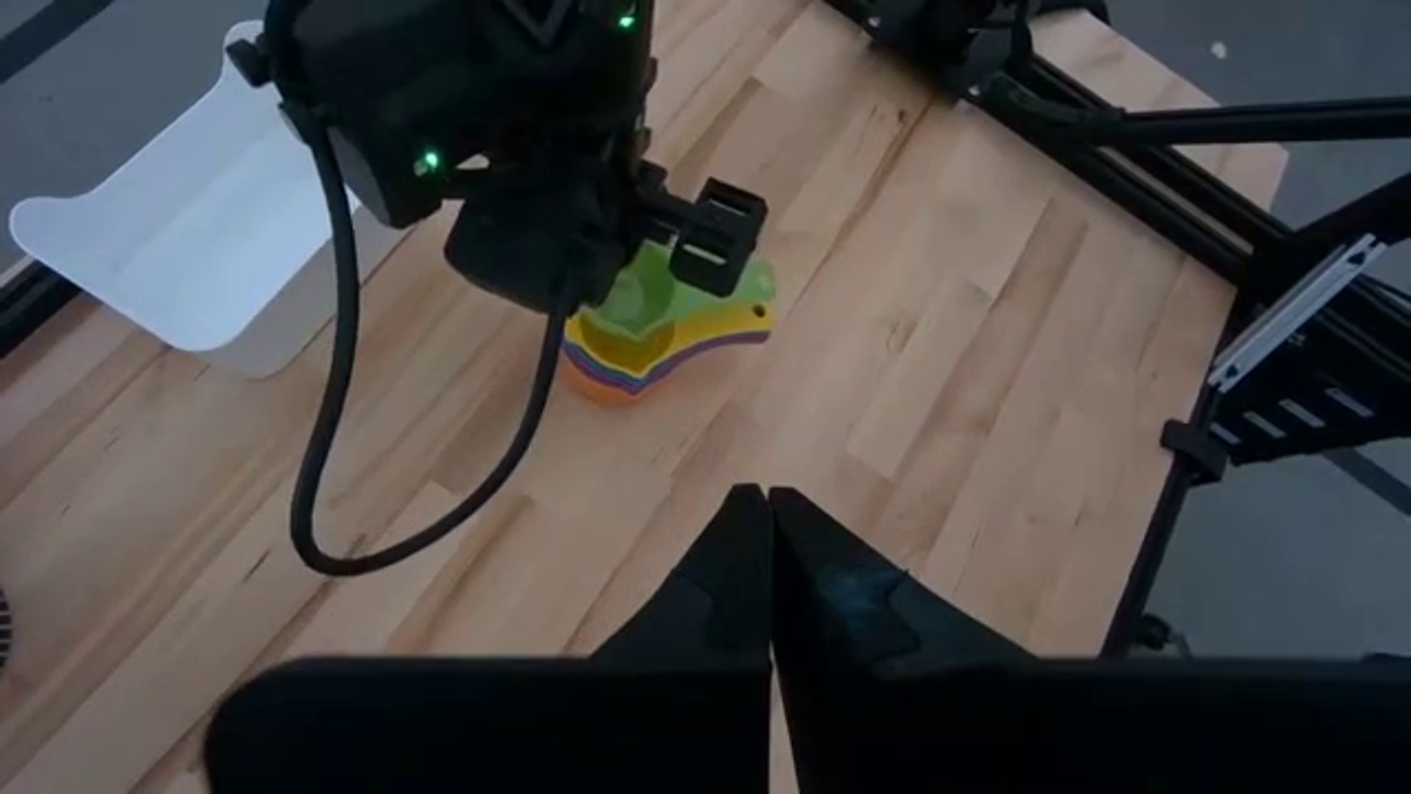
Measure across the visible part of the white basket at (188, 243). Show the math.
Real size ≈ 15.4 cm
Opposite edges: (137, 154), (286, 363)
Apparent size = √((286 - 137)² + (363 - 154)²) = 257 px
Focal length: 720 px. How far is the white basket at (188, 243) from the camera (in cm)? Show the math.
Distance = focal length · real size / apparent size = 720 · 15.4 / 257 = 43.1 cm
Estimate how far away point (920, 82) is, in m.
0.646
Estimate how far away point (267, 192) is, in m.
0.493
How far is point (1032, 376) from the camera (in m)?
0.583
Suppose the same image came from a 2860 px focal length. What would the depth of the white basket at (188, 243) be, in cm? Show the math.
Distance = focal length · real size / apparent size = 2860 · 15.4 / 257 = 171.4 cm
